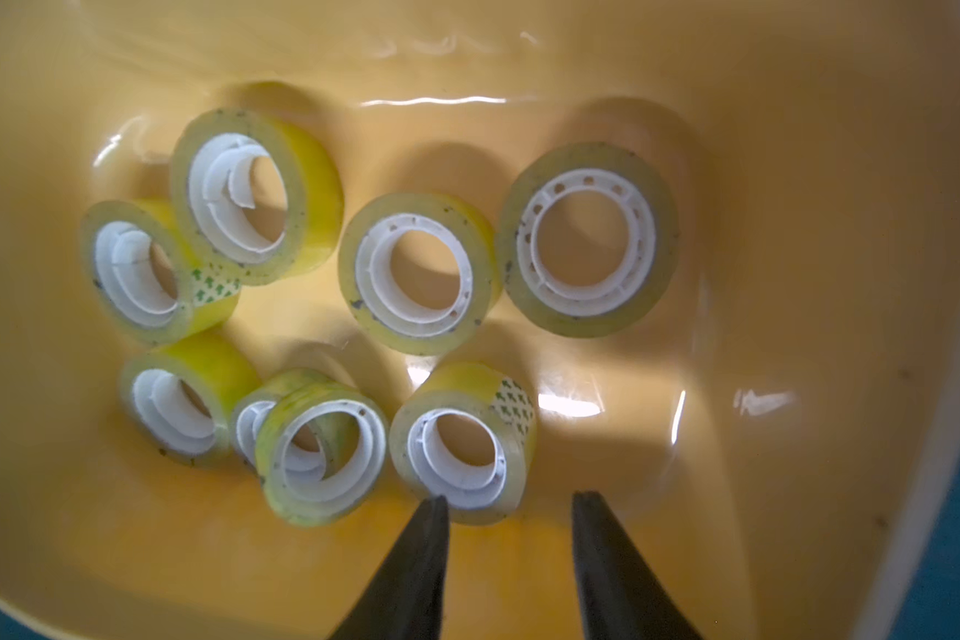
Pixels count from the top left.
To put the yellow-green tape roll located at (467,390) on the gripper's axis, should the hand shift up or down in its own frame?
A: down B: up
B

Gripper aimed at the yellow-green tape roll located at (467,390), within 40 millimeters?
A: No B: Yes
B

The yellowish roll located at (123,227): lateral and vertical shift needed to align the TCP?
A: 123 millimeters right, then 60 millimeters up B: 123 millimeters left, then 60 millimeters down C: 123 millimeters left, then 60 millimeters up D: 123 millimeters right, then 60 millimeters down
C

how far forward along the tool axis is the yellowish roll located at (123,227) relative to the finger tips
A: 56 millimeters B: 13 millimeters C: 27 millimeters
A

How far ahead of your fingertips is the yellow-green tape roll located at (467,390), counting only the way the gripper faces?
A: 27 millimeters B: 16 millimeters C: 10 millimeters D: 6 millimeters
A

